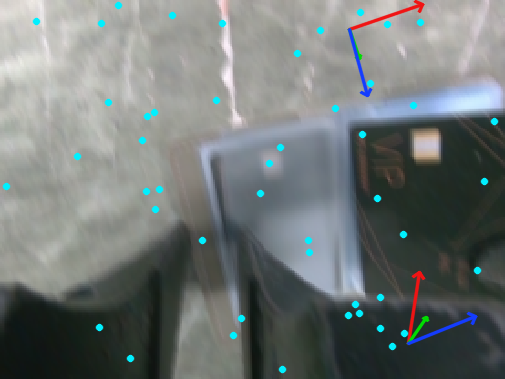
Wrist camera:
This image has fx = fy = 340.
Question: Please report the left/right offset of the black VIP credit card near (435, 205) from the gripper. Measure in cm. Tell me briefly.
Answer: About 8.6 cm to the right.

